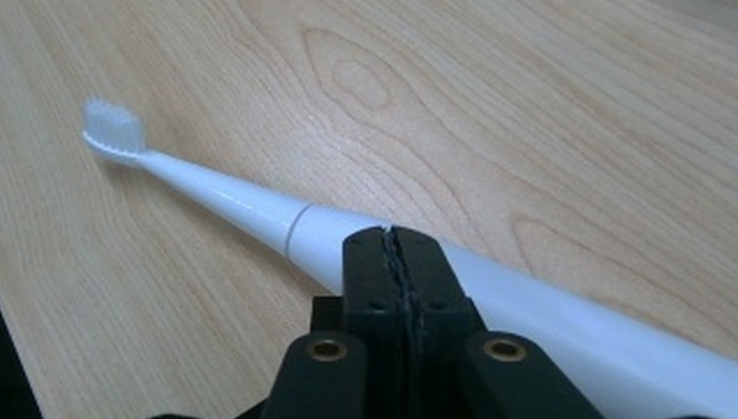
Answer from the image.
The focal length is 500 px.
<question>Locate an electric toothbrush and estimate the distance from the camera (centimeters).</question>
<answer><237, 204>, 13.9 cm</answer>
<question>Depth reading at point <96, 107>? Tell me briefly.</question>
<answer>15.6 cm, roughly.</answer>
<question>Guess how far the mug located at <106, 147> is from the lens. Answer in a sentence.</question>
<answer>I can't see the mug here.</answer>
